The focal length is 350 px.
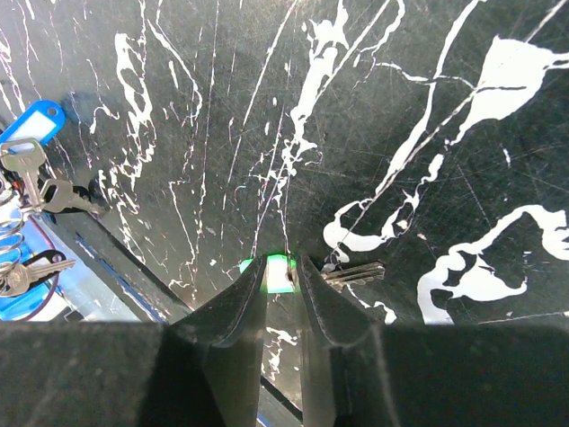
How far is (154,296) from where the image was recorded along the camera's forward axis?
35.1 cm

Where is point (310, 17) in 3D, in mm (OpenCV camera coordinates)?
(7, -56, 100)

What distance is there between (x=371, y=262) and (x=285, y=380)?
0.506 feet

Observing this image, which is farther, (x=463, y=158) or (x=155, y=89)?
(x=155, y=89)

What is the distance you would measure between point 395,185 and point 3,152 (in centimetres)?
25.3

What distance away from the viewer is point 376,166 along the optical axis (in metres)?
0.112

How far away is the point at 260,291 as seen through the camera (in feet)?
0.331

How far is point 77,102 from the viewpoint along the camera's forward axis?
0.223m

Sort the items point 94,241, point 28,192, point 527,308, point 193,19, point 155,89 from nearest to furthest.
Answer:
point 527,308 → point 193,19 → point 155,89 → point 28,192 → point 94,241

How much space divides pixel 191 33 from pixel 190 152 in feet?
0.187

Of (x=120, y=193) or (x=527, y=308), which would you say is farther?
(x=120, y=193)

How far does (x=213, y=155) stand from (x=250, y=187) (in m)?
0.024

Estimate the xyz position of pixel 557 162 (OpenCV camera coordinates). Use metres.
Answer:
(0.064, -0.012, 0.081)

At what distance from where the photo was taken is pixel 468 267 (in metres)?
0.110

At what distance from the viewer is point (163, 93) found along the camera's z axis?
0.530 feet

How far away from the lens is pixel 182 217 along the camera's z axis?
8.48 inches

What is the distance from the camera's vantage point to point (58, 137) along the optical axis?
27.8cm
